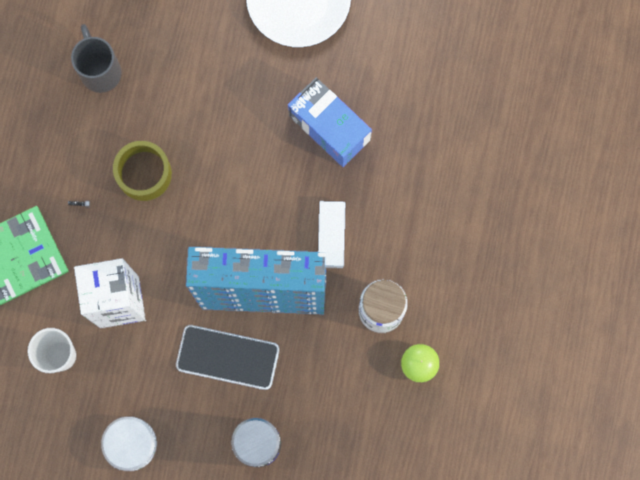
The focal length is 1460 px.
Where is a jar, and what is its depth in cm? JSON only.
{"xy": [382, 306], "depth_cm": 227.5}
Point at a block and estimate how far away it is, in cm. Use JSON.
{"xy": [332, 233], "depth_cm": 239.0}
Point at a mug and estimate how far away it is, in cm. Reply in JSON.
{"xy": [96, 63], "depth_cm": 246.3}
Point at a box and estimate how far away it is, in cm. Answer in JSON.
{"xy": [109, 293], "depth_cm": 220.6}
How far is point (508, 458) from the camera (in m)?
2.353
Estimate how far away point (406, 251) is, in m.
2.411
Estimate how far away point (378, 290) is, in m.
2.279
